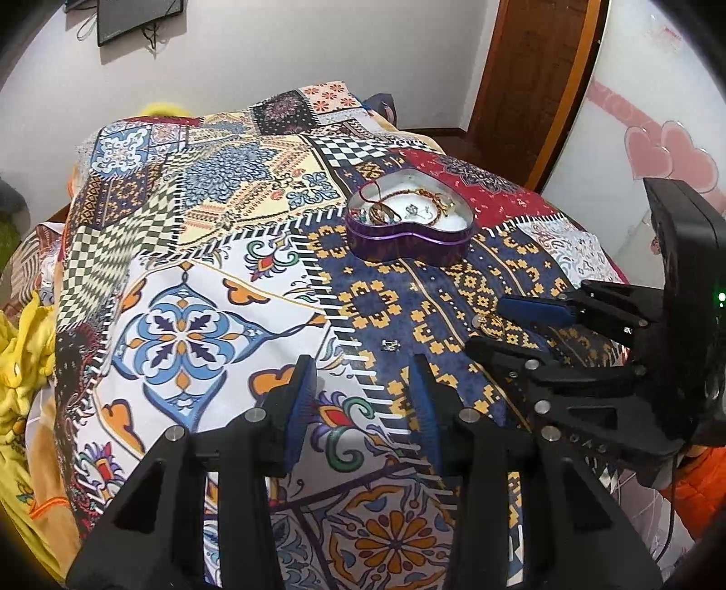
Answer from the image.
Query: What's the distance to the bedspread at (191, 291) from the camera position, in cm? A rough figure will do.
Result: 17 cm, roughly.
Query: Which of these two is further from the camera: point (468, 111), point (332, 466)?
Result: It's point (468, 111).
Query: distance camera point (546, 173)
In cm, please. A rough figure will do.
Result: It's roughly 95 cm from the lens.
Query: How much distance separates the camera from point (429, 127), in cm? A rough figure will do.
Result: It's 179 cm away.
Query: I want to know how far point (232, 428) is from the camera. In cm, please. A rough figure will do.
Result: The camera is 7 cm from point (232, 428).
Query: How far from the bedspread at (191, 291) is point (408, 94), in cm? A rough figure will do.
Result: I get 188 cm.
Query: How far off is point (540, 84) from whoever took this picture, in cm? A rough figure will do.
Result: I'd say 111 cm.
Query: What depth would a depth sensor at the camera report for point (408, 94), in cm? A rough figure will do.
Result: About 147 cm.
